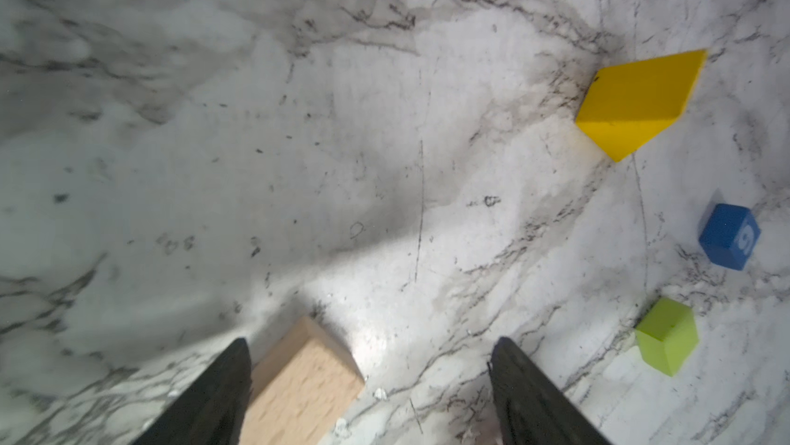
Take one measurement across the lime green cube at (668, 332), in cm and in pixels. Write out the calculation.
True span: about 4.1 cm
Endpoints: (647, 363), (687, 306)
Span in pixels = sqrt((687 - 647)^2 + (363 - 306)^2) = 70 px
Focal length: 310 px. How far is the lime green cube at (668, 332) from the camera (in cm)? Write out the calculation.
Distance = focal length * true span / span in pixels = 310 * 4.1 / 70 = 18.2 cm
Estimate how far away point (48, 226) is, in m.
0.085
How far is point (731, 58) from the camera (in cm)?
20.1
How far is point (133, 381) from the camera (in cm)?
9.6
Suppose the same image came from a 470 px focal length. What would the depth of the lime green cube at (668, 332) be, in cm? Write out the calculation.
Distance = focal length * true span / span in pixels = 470 * 4.1 / 70 = 27.5 cm
